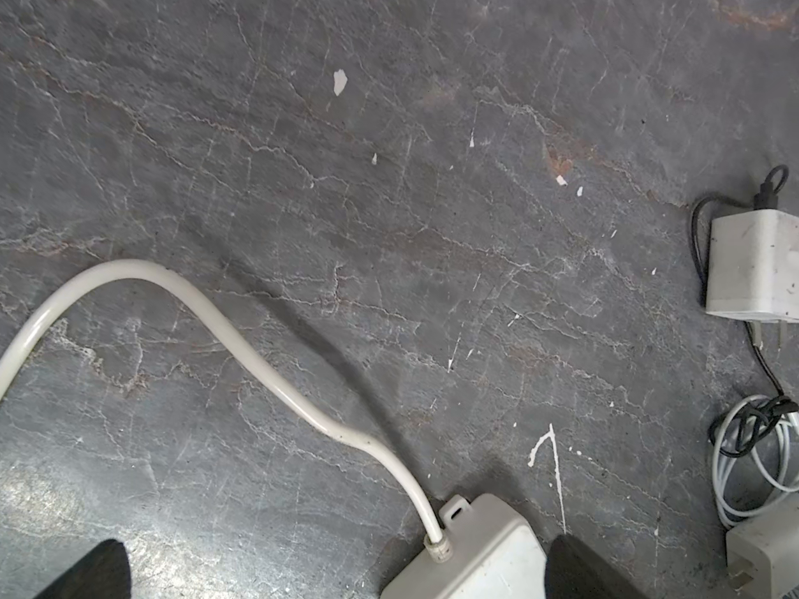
**Question:** If y grows downward from the top of the photo, does the white adapter seen at (x=762, y=242) have a bigger y than the white plug seen at (x=780, y=545)?
**Answer:** no

**Question:** Which side of the gripper, right or left, faces toward the white adapter seen at (x=762, y=242) in the camera image?
**Answer:** right

